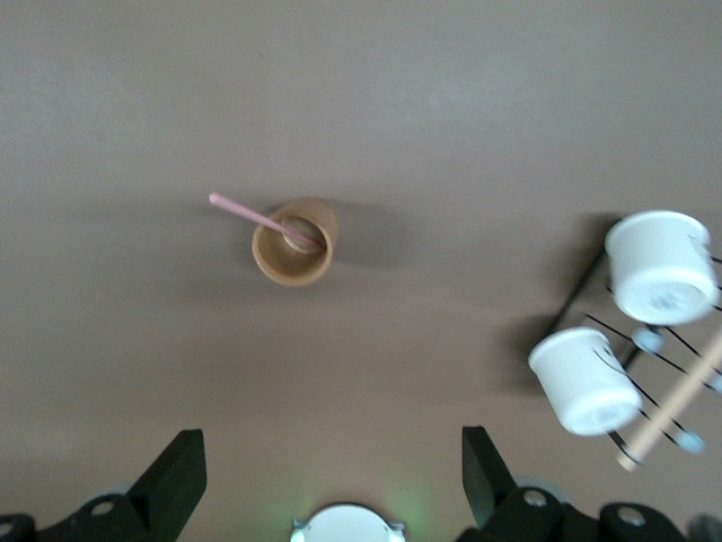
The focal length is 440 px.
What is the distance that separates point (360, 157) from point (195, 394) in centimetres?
42.5

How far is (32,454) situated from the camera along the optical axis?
2.288 ft

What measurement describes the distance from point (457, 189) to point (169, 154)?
0.365 metres

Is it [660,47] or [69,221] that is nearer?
[660,47]

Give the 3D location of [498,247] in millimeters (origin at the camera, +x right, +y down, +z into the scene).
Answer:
(176, -33, 571)

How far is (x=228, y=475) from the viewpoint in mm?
699

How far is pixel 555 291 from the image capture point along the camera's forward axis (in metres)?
0.587

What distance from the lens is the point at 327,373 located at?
0.635 meters

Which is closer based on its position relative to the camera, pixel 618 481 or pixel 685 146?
pixel 685 146

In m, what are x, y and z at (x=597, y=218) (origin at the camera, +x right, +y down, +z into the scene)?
(0.299, -0.070, 0.556)

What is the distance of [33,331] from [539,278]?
721 millimetres

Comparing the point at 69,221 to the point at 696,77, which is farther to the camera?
the point at 69,221

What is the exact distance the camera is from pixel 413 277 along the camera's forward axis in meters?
0.587

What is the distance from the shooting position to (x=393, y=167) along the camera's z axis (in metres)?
0.544

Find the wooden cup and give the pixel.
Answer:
[295,241]

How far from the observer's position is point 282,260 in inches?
20.14

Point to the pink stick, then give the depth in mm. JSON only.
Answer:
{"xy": [244, 211], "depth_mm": 404}

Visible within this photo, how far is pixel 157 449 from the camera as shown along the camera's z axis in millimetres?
688

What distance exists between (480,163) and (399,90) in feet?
0.430
